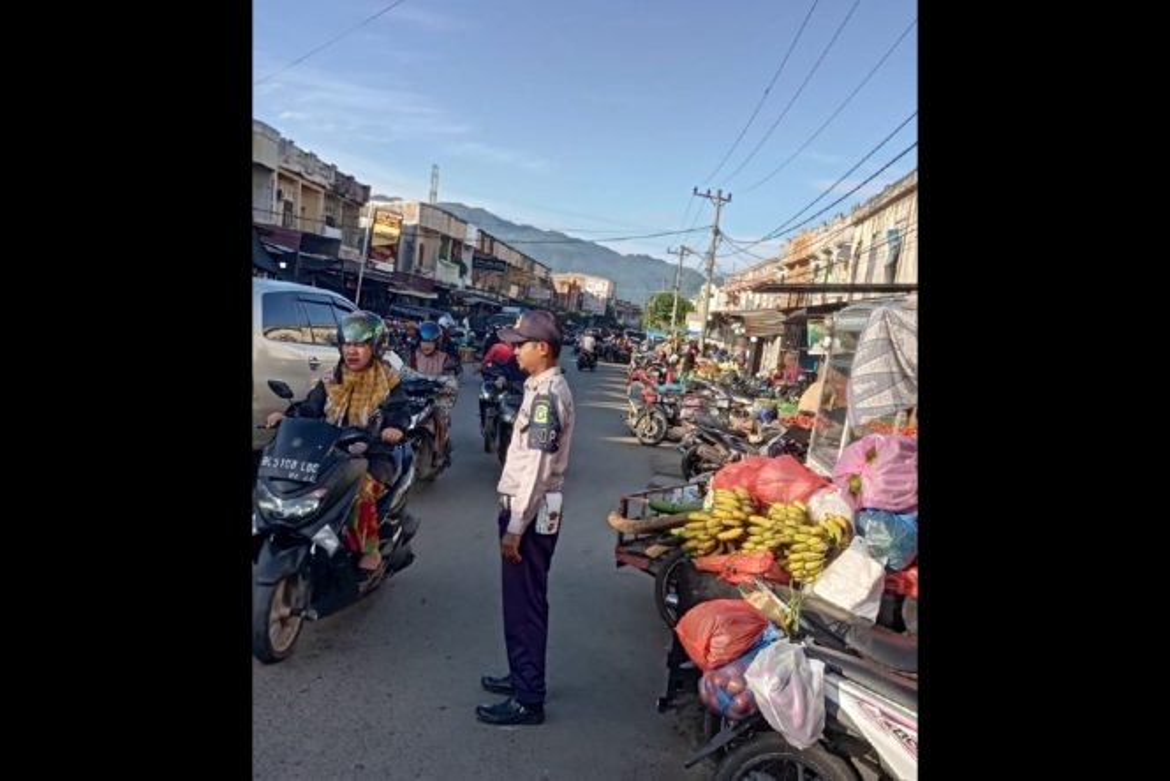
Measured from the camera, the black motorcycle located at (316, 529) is 12 ft away.
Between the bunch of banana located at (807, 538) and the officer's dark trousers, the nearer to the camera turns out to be the officer's dark trousers.
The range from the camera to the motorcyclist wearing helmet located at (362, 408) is 15 ft.
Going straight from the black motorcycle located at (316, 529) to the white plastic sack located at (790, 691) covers 7 ft.
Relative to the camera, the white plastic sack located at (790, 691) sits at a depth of 9 ft.
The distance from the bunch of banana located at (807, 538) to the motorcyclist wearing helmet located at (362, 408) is 8 ft.
